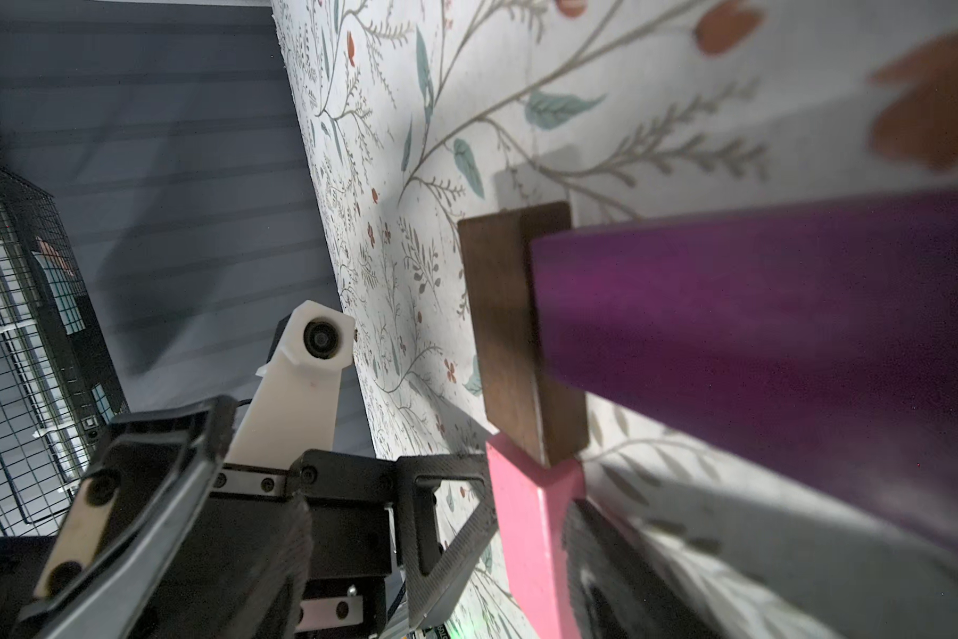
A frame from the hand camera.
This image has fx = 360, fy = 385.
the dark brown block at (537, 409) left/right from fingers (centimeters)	right by 2.2
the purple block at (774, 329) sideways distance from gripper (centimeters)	right by 3.5
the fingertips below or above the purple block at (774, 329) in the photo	below
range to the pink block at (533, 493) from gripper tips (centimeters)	2.5
